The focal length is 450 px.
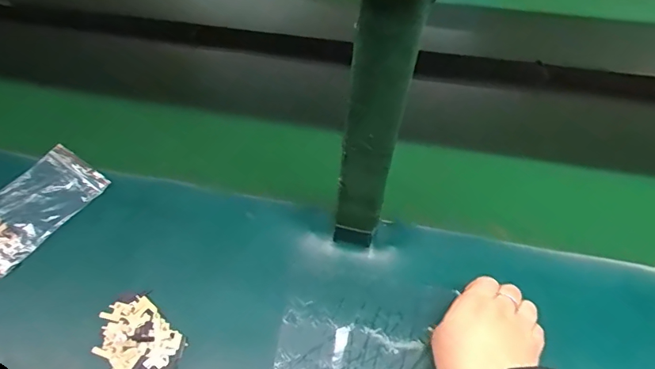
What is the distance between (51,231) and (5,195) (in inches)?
2.76

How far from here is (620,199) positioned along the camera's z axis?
24.66 inches

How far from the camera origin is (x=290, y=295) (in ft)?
1.469

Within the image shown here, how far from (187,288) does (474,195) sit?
38.2 centimetres

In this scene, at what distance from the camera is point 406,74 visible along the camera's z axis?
1.035 ft

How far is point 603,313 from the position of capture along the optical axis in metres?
0.458

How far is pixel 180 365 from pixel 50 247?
0.179 metres

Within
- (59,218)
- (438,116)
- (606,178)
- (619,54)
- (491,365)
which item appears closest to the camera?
(491,365)

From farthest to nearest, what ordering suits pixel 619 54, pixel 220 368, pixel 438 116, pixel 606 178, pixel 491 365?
pixel 619 54
pixel 438 116
pixel 606 178
pixel 220 368
pixel 491 365

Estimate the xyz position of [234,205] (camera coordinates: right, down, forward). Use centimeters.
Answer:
(-10.6, 2.3, 50.5)

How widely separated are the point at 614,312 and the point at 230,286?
0.363m

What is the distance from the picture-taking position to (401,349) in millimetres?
433

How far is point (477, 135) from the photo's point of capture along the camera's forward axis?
0.776 m

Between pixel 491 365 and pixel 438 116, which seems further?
pixel 438 116

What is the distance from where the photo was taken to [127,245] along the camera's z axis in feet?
1.490

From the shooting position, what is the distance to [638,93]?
2.299 feet

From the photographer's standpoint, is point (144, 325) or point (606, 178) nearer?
point (144, 325)

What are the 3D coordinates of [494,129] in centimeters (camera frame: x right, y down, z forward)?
(27.1, -9.1, 76.8)

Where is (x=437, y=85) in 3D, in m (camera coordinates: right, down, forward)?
(0.169, -0.155, 0.719)

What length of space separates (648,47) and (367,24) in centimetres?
77.4

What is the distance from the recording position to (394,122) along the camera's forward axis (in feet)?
1.135

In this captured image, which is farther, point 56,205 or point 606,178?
point 606,178

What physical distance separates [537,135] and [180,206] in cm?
57.8
